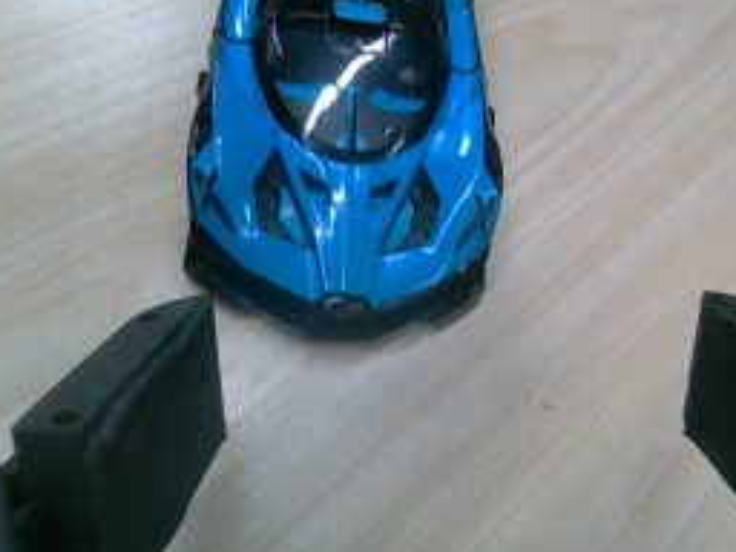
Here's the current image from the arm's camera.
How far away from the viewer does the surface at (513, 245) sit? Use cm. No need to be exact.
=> About 16 cm.
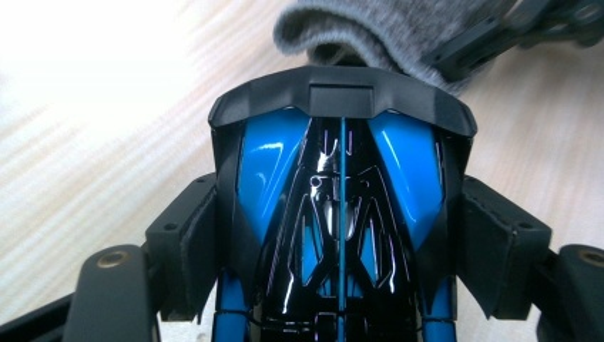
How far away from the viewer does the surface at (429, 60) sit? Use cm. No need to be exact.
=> About 16 cm.
